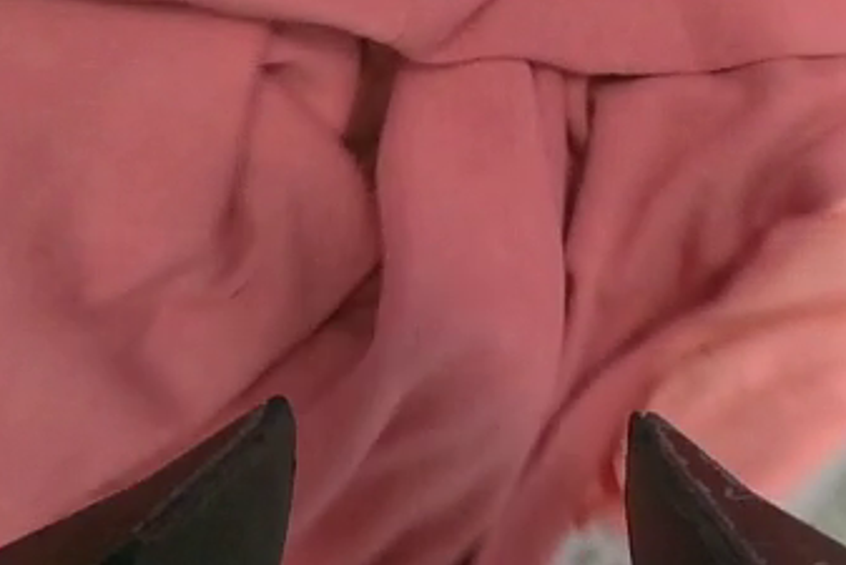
From the viewpoint of this photo, the cloth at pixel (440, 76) is 20 cm away.
